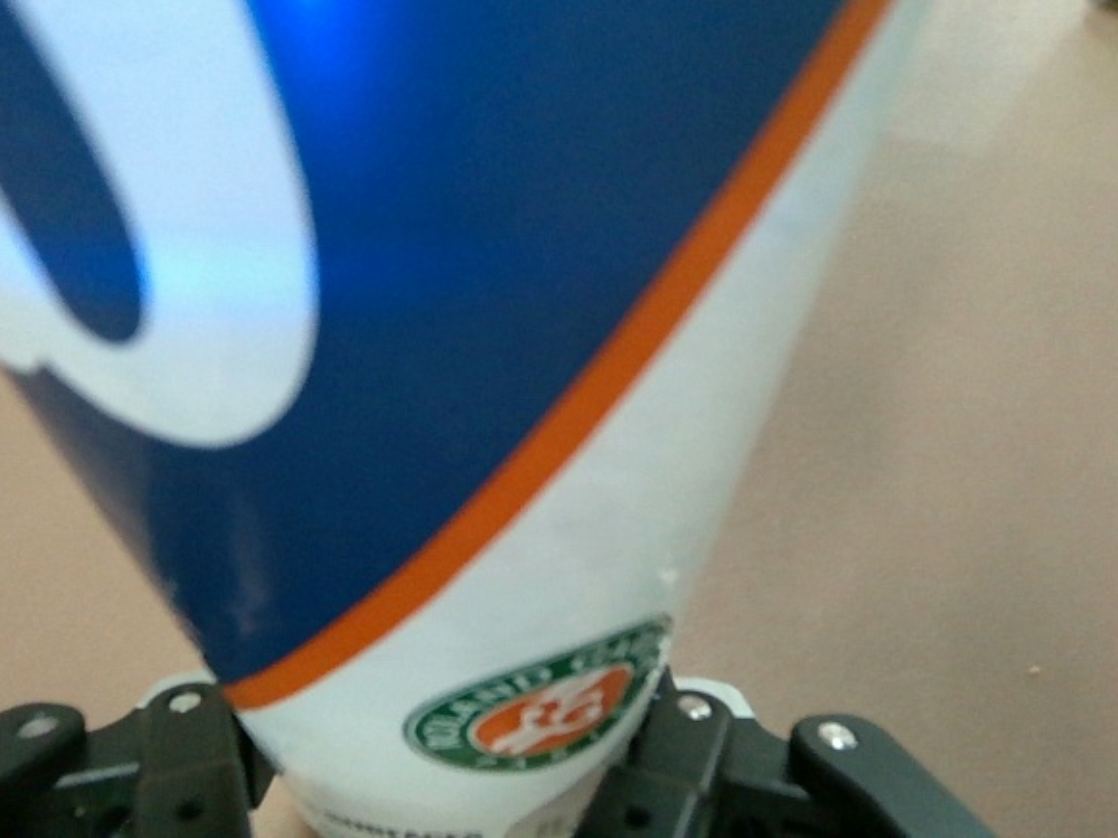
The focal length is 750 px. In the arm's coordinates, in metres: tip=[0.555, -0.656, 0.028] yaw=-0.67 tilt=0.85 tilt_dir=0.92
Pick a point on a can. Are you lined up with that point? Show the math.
Can: pixel (463, 205)
Spot straight below the gripper: (469, 709)
Gap right in the picture ≈ 0.012 m
Gap up in the picture ≈ -0.021 m (measured parallel to the ground, though from here the point appears above the landing spot)
Picture right, in the arm's axes = (cos(yaw), sin(yaw)) = (cos(-0.67), sin(-0.67)) = (0.784, -0.621)
Picture up, in the arm's axes = (-sin(yaw), cos(yaw)) = (0.621, 0.784)
Move = gap right * picture right + gap up * picture up = 0.012 * (0.784, -0.621) + (-0.021) * (0.621, 0.784) = (-0.004, -0.024) m
New position = tip + move = (0.555, -0.656) + (-0.004, -0.024) = (0.551, -0.680) m
Distance to move = sqrt((-0.004)^2 + (-0.024)^2) = 0.024 m
Lined up (within 0.02 m)? 0.024 >= 0.02, so no
